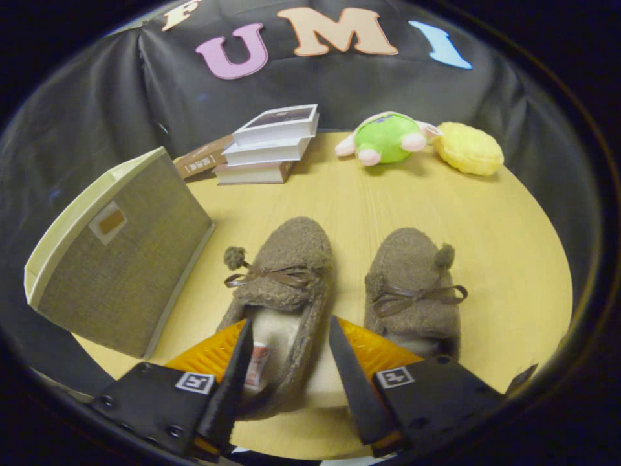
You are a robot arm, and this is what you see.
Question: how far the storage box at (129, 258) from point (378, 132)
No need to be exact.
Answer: 442 millimetres

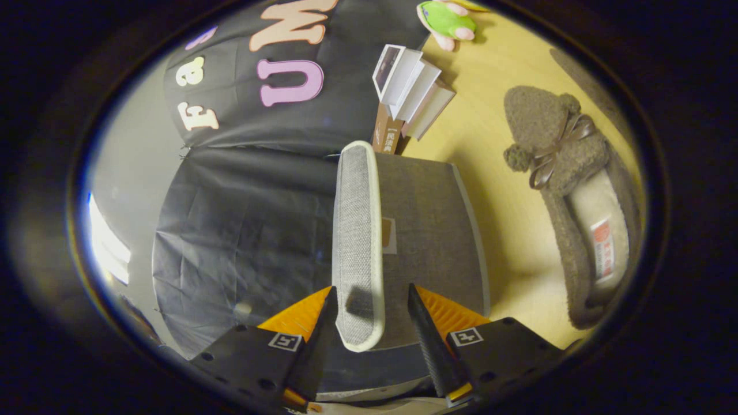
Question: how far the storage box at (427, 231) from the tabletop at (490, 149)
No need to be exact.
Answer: 166 millimetres

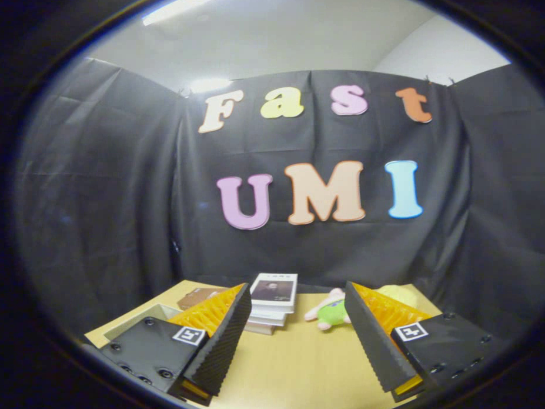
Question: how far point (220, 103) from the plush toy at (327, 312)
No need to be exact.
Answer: 1367 millimetres

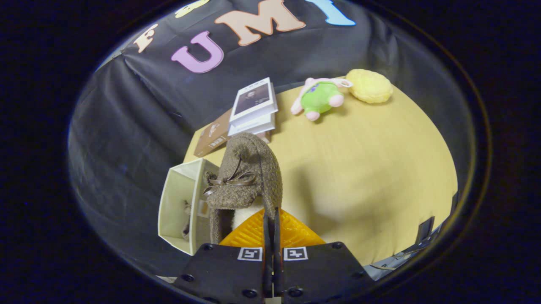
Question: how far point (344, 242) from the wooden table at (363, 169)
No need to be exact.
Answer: 204 millimetres

